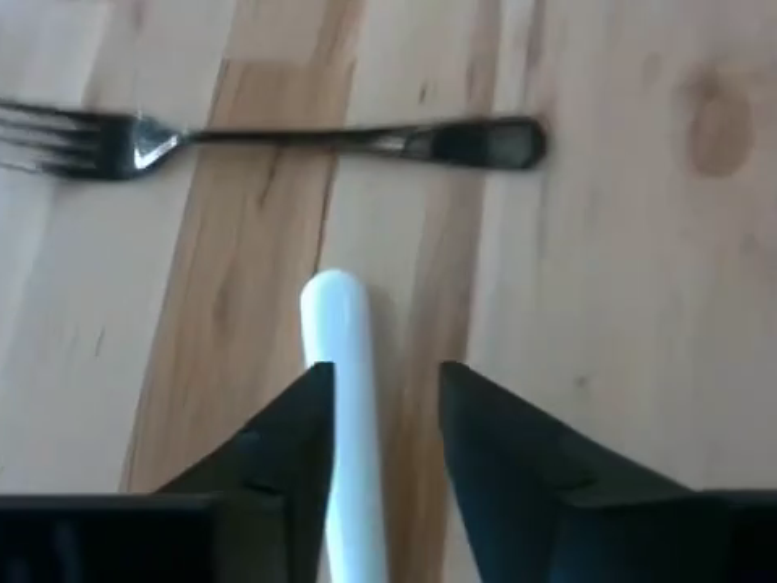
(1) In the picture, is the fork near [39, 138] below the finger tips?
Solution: No.
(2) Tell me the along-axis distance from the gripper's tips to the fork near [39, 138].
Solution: The fork near [39, 138]: 3.1 inches.
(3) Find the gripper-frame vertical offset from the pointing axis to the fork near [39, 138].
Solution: You'd move 1.8 inches up.
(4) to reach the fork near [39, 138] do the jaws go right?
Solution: no
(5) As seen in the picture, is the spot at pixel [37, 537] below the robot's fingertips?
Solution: Yes.
